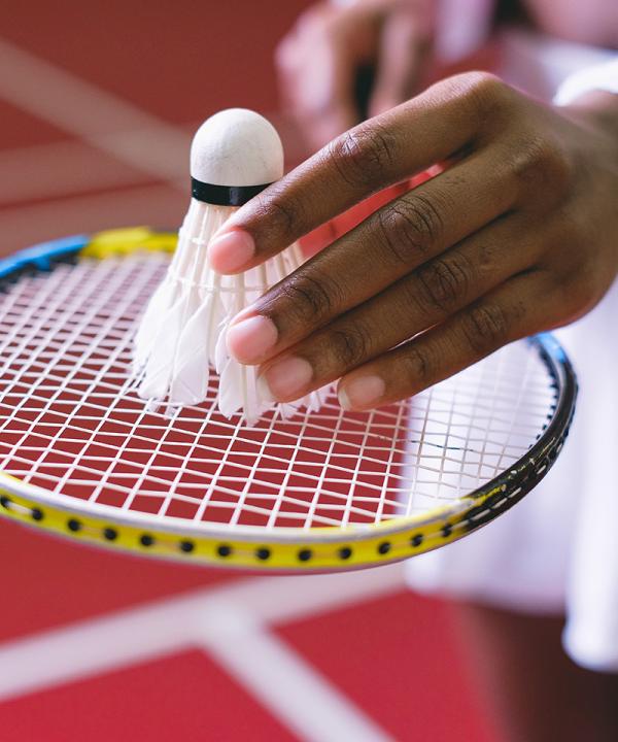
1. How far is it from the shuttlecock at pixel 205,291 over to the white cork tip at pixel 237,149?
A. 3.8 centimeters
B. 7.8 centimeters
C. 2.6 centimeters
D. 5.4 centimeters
D. 5.4 centimeters
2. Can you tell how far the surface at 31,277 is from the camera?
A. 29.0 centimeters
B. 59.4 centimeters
B. 59.4 centimeters
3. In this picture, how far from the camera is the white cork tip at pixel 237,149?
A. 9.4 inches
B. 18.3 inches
B. 18.3 inches
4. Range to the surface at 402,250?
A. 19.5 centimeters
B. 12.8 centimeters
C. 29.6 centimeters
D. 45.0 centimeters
D. 45.0 centimeters
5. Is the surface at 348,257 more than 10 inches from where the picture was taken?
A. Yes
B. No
A. Yes
